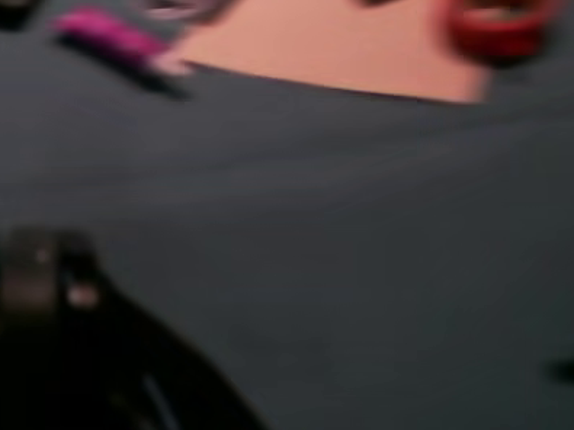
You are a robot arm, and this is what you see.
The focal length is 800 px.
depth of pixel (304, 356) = 0.300 m
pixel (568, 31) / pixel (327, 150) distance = 0.126 m
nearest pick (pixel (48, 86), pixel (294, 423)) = pixel (294, 423)
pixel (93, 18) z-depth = 0.387 m
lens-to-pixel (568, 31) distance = 0.411 m
